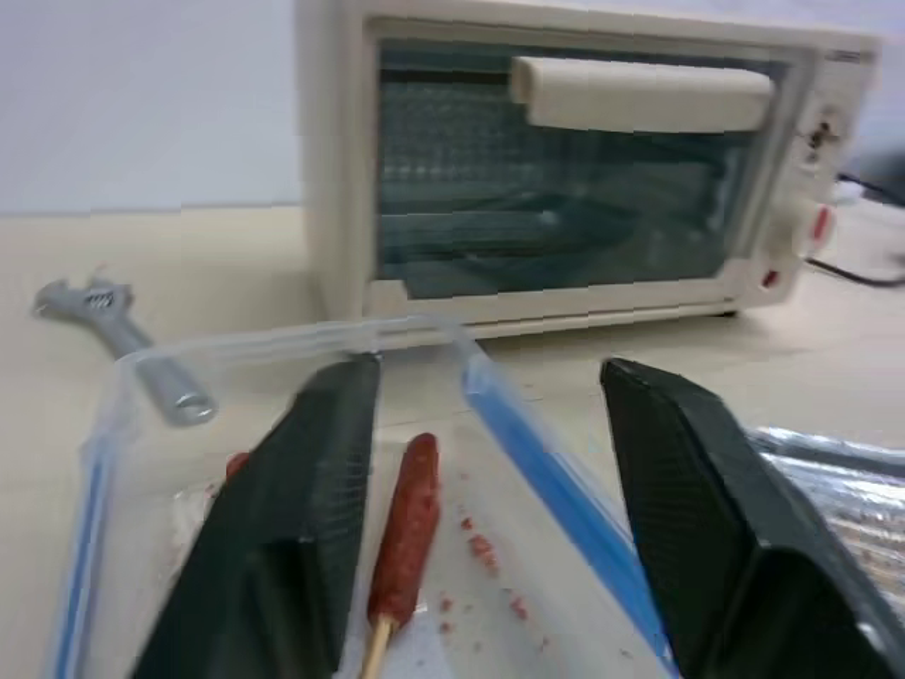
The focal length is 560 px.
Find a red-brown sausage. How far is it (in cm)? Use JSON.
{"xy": [407, 517], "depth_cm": 19.1}
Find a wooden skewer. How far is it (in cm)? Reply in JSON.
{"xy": [378, 650], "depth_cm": 16.6}
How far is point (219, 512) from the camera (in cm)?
6.3
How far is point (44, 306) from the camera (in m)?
0.362
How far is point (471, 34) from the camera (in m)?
0.237
